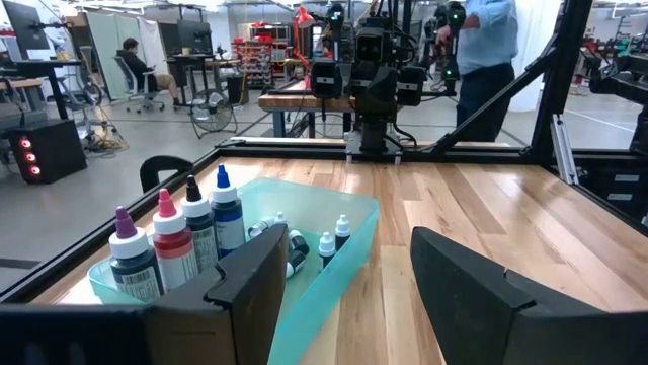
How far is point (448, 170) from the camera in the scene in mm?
692

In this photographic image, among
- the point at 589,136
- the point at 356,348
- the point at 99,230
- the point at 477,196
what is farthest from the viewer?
the point at 589,136

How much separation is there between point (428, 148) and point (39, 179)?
11.764 ft

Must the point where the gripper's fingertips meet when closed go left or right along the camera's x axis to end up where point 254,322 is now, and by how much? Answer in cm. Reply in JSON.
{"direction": "left", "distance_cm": 2.5}

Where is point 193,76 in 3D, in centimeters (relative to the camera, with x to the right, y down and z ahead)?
(-176.4, -146.1, 435.4)

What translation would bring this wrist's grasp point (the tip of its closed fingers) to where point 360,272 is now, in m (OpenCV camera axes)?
(0.030, 0.080, 0.269)

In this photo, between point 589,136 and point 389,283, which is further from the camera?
point 589,136

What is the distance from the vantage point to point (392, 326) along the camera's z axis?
30.3cm

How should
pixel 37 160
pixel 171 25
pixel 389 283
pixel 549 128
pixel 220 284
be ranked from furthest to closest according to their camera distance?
pixel 171 25 → pixel 37 160 → pixel 549 128 → pixel 389 283 → pixel 220 284

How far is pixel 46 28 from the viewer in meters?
3.597

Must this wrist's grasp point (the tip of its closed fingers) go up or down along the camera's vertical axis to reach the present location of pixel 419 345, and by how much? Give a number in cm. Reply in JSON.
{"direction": "down", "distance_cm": 11.9}

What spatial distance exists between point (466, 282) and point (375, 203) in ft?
1.033

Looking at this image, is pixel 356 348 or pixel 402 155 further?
pixel 402 155

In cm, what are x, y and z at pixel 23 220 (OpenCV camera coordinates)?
(-213.8, 24.2, 229.4)

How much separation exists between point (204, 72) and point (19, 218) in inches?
101.17

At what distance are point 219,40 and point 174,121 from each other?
132.5cm

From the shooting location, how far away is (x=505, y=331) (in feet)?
0.206

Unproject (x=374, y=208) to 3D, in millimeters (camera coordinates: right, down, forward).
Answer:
(57, 26, 392)

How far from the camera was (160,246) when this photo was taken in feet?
0.975

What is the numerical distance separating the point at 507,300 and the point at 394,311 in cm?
27.8

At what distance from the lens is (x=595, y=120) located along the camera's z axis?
3904 mm

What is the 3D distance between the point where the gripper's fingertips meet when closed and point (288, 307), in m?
0.244

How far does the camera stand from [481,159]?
729 mm

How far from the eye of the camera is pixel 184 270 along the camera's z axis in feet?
1.036

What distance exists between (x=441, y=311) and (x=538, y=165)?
0.766m

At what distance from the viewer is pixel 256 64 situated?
4.354 m
